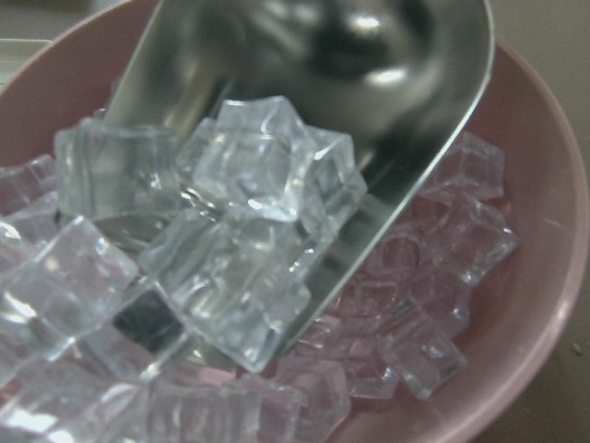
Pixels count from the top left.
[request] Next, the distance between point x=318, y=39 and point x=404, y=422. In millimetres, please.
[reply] 143 millimetres
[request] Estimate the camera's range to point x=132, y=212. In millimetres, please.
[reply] 127 millimetres
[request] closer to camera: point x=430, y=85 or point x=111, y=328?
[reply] point x=111, y=328
